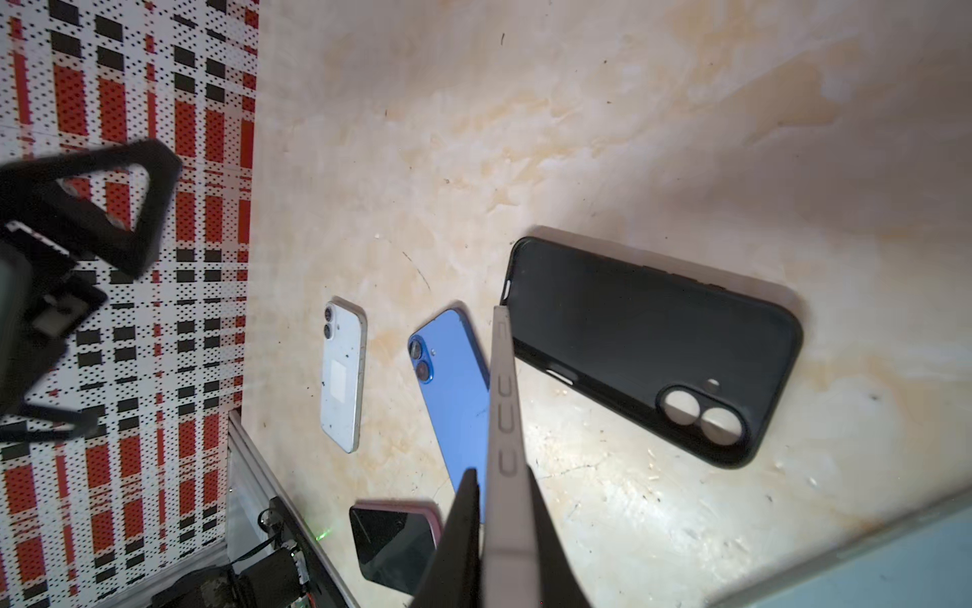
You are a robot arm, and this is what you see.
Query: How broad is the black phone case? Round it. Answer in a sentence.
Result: The black phone case has a width of 0.08 m.
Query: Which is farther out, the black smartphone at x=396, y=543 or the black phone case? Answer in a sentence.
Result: Between the black phone case and the black smartphone at x=396, y=543, the one that lies farther from the camera is the black smartphone.
